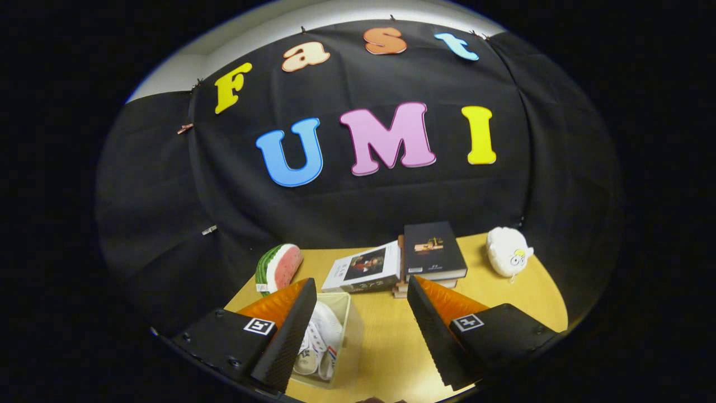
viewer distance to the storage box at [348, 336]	10 in
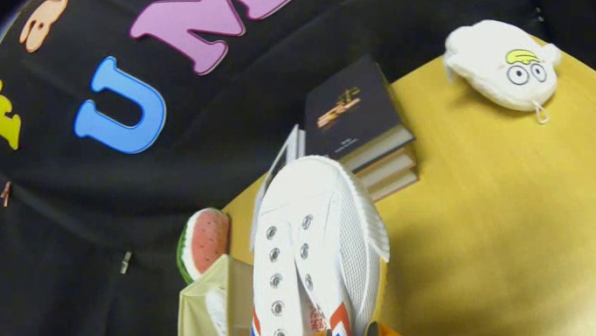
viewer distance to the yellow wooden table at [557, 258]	8 in
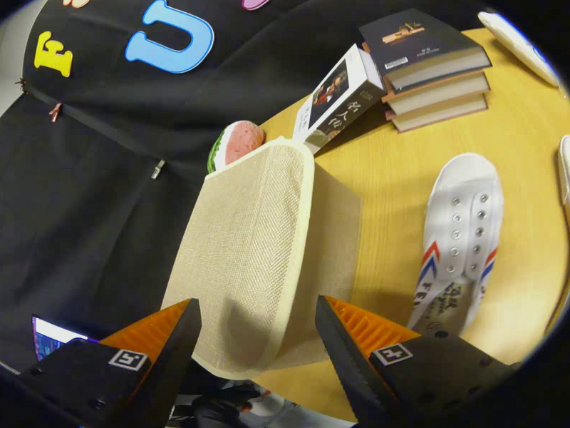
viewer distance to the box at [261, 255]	8 in
